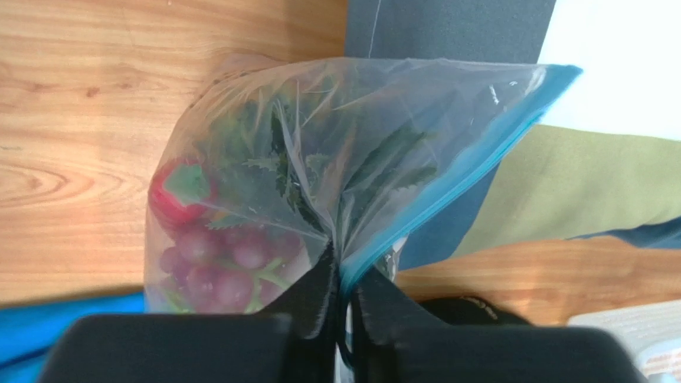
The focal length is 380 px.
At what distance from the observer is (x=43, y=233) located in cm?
28.3

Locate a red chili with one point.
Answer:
[176,193]

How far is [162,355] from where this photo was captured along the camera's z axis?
0.104 feet

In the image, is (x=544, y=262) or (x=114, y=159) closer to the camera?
(x=114, y=159)

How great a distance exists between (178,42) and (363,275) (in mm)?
243

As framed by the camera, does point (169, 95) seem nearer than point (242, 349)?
No

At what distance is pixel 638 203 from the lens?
0.796 ft

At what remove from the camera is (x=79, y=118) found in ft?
0.884

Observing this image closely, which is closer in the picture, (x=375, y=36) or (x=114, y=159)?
(x=375, y=36)

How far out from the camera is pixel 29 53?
252 millimetres

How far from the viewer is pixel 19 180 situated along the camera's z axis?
10.64 inches

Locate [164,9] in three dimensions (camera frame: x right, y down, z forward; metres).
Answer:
(-0.120, -0.125, 0.264)

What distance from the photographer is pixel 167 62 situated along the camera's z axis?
0.274 metres

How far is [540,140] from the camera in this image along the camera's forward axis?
0.660 ft

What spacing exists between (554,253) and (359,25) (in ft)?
1.140

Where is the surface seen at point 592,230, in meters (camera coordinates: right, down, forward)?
(0.175, 0.027, 0.260)

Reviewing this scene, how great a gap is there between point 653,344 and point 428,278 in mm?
385

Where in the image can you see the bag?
[258,149]

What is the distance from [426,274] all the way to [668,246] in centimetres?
23.0
